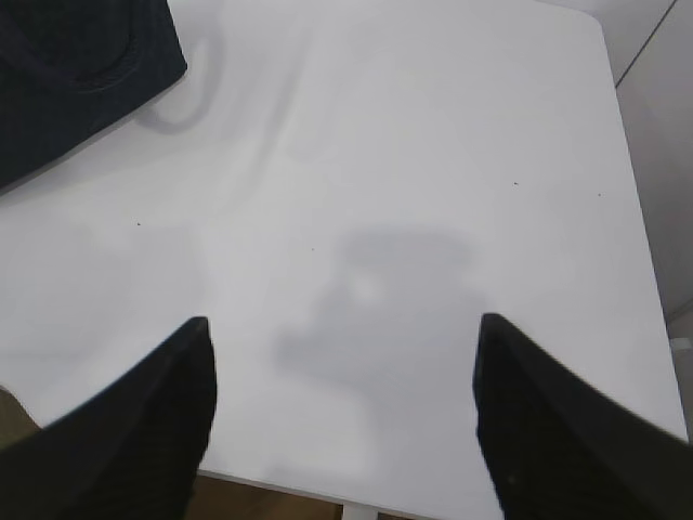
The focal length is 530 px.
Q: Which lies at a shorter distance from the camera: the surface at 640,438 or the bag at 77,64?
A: The surface at 640,438
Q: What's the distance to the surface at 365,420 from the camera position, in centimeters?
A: 33.8 centimeters
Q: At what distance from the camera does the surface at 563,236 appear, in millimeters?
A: 444 millimeters
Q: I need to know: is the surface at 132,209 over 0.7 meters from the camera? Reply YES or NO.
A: NO
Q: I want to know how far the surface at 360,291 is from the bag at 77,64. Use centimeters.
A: 24.2 centimeters
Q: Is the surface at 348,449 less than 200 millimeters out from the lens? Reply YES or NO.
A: NO
